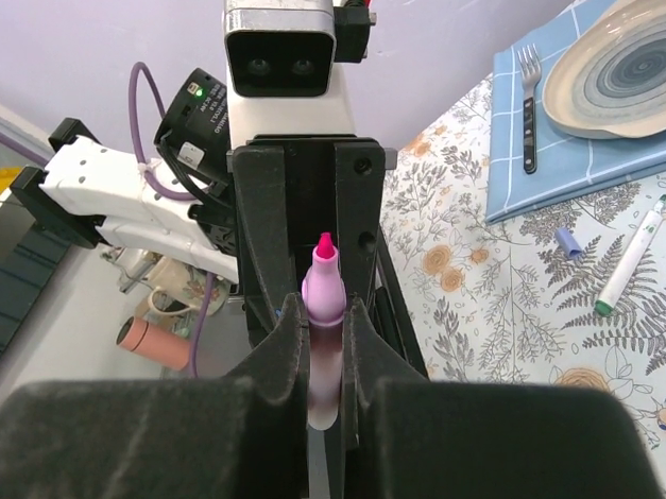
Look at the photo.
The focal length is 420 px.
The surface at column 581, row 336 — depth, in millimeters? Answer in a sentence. I'd estimate 327 mm.
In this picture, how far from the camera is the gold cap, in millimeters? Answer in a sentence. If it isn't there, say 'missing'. missing
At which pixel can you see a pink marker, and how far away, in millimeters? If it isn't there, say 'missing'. column 324, row 286, 137 mm
